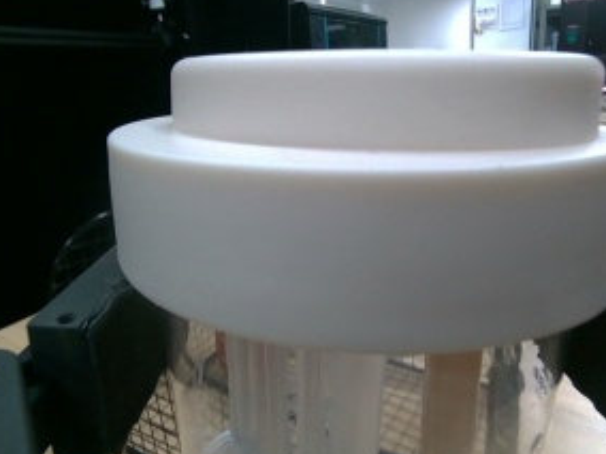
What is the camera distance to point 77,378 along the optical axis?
2.73 inches

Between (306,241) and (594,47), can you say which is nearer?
(306,241)

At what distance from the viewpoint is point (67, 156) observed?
4.160 feet

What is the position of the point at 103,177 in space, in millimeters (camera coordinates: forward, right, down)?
(1361, -577, -143)

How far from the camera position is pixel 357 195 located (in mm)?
47

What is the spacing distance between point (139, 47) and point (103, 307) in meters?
1.470

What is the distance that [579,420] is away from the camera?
0.330 m

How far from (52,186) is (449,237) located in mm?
1374

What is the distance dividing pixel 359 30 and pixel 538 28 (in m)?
3.206

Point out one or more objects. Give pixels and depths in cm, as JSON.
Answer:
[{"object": "lid", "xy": [380, 195], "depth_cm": 4.7}]

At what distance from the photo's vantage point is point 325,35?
60.64 inches

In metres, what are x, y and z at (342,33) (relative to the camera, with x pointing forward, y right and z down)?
(1.635, 0.141, -0.689)

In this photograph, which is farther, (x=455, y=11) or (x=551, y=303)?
(x=455, y=11)

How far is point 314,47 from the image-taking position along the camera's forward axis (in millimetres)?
1486

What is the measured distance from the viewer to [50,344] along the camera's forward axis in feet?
0.223

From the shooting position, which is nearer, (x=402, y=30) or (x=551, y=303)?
(x=551, y=303)

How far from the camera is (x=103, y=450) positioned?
0.240 feet

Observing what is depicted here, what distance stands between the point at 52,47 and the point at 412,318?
137.5 centimetres
